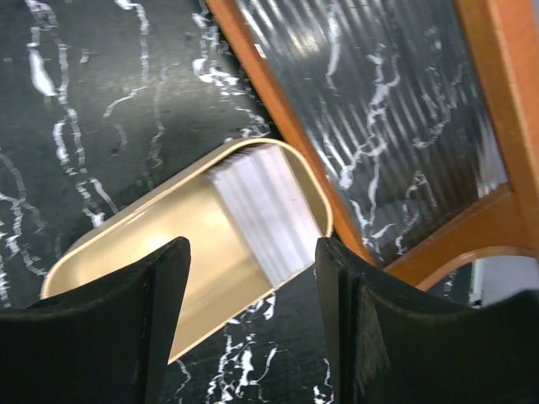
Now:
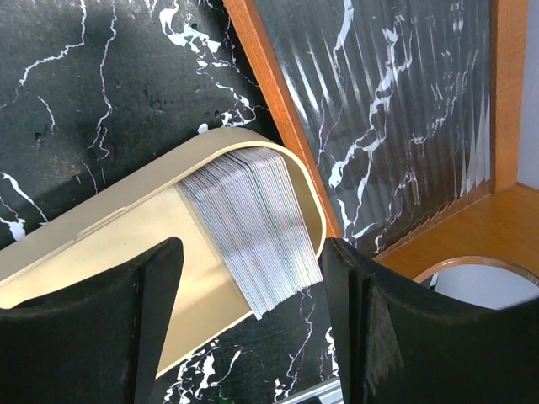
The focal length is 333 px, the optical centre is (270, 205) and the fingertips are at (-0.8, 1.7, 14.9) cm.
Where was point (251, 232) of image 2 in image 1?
[261, 207]
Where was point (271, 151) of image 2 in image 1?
[273, 144]
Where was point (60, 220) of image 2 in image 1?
[124, 210]
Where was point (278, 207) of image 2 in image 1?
[279, 184]
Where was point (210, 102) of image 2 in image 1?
[232, 121]
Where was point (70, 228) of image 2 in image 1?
[124, 214]
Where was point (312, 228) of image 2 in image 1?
[318, 214]
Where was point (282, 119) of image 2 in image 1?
[284, 124]
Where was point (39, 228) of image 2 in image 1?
[110, 217]
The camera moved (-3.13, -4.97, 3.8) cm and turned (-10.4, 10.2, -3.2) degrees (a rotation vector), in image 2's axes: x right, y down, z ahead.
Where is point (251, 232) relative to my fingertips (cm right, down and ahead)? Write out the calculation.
Match in image 1: (261, 207)
Lens distortion: small
With the camera's turn undone = (261, 207) rotated by (10.4, -10.2, 3.2) degrees = (202, 143)
Parallax in y = 143 - 232 = -89 px
Pixels from centre = 143 - 205 = -62 px
Depth = (focal length × move down - pixels from centre × move ahead) / parallax = (333 × (-4.97) - (-62) × 3.8) / (-89) = (-1655.01 - (-235.6)) / (-89) = -1419.41 / (-89) = 15.9 cm
Right of the camera = (x - centre x) × depth / focal length = (251 - 270) × 15.9 / 333 = -0.9 cm
Down from the camera = (y - centre y) × depth / focal length = (232 - 205) × 15.9 / 333 = 1.3 cm
From the fingertips = (right, down, depth) - fingertips = (-0.9, 1.3, 15.9) - (-0.8, 1.7, 14.9) = (-0.1, -0.4, 1.0) cm
Between the fingers? maybe
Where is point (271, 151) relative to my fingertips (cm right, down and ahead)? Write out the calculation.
Match in image 1: (273, 144)
Lens distortion: small
With the camera's turn undone = (273, 144) rotated by (10.4, -10.2, 3.2) degrees = (217, 76)
Parallax in y = 76 - 151 = -75 px
Pixels from centre = 76 - 205 = -129 px
Depth = (focal length × move down - pixels from centre × move ahead) / parallax = (333 × (-4.97) - (-129) × 3.8) / (-75) = (-1655.01 - (-490.2)) / (-75) = -1164.81 / (-75) = 15.5 cm
Right of the camera = (x - centre x) × depth / focal length = (271 - 270) × 15.5 / 333 = 0.0 cm
Down from the camera = (y - centre y) × depth / focal length = (151 - 205) × 15.5 / 333 = -2.5 cm
From the fingertips = (right, down, depth) - fingertips = (0.0, -2.5, 15.5) - (-0.8, 1.7, 14.9) = (0.8, -4.2, 0.6) cm
Between the fingers? no
